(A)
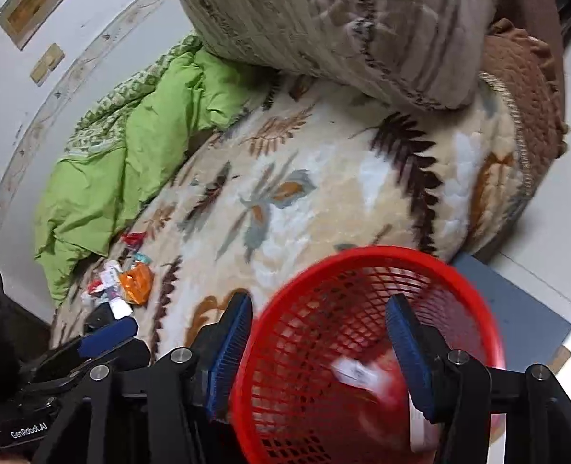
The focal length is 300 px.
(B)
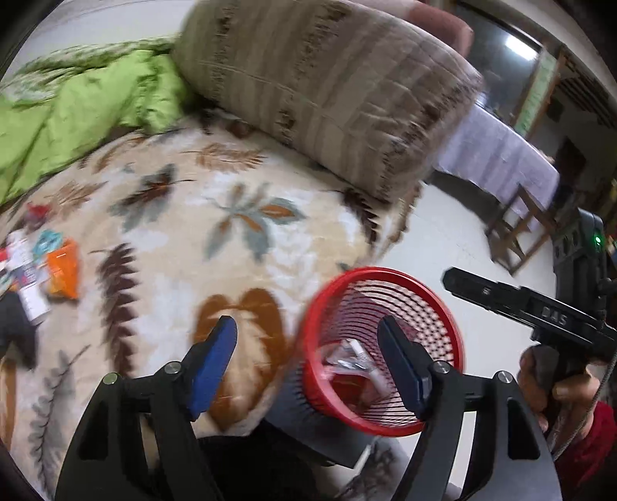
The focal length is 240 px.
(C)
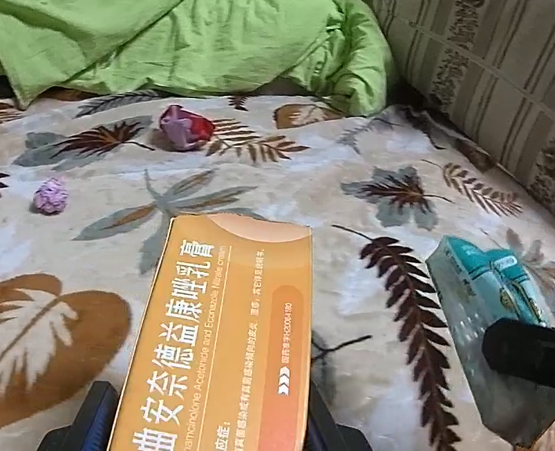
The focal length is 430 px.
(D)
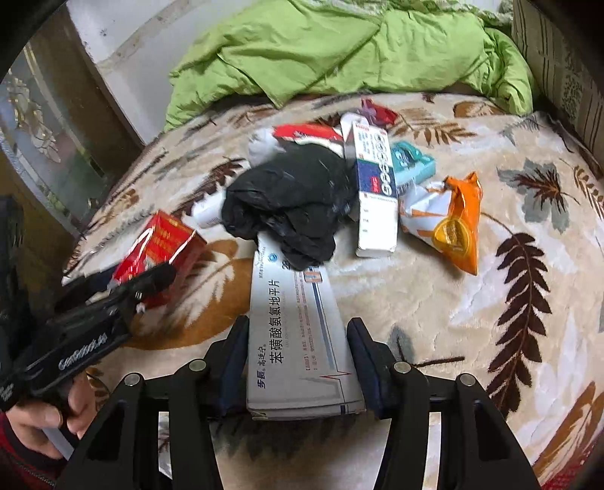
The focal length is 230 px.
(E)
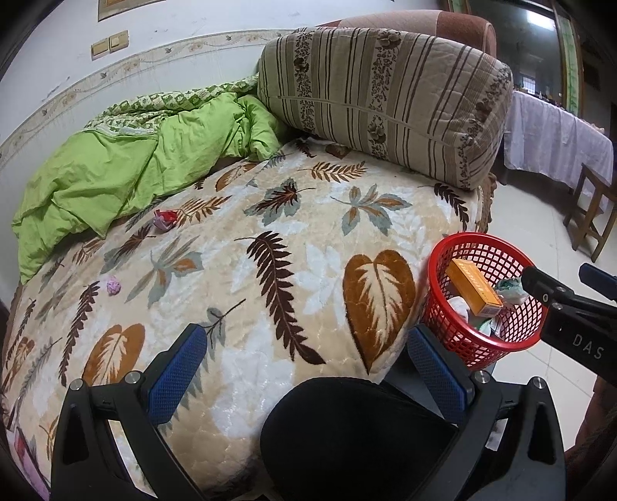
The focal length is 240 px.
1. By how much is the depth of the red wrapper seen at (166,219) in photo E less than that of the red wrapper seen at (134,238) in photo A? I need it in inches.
7.4
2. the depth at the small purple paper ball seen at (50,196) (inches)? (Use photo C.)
12.3
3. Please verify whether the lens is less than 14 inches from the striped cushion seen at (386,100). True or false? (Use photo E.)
False.
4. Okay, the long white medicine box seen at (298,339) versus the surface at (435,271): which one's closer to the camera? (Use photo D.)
long white medicine box seen at (298,339)
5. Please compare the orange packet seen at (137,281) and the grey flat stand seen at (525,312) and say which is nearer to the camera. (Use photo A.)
grey flat stand
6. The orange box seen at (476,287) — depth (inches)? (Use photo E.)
10.0
